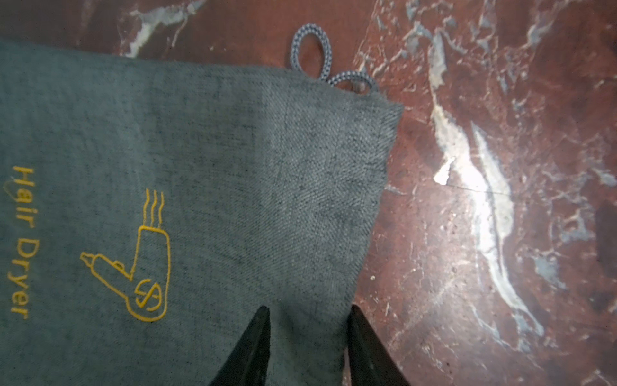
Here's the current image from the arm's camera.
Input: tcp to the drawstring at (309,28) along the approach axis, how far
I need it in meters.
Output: 0.058
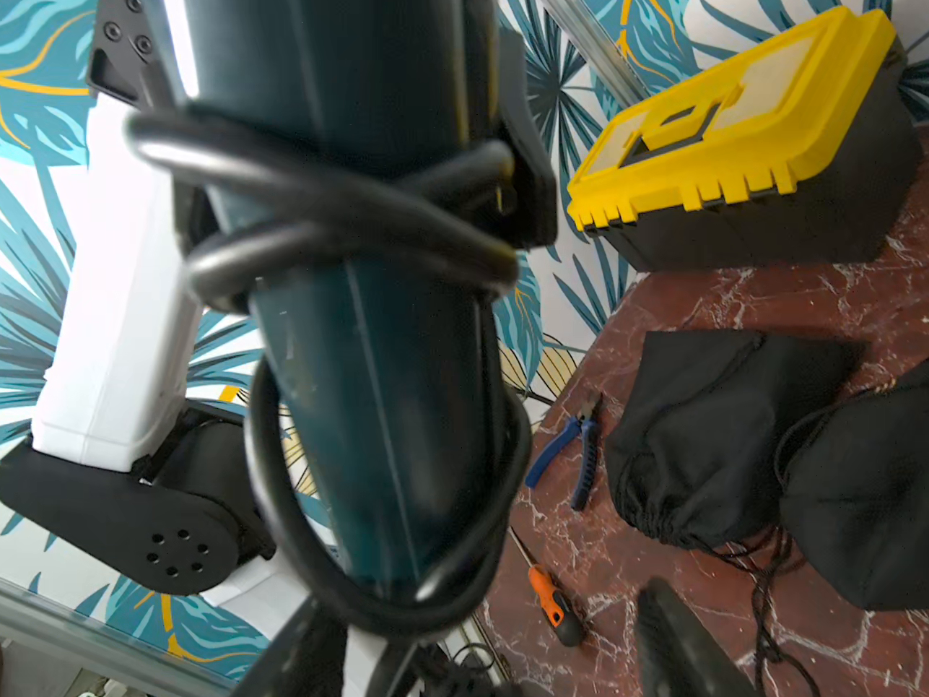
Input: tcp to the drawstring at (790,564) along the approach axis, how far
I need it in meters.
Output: 0.202
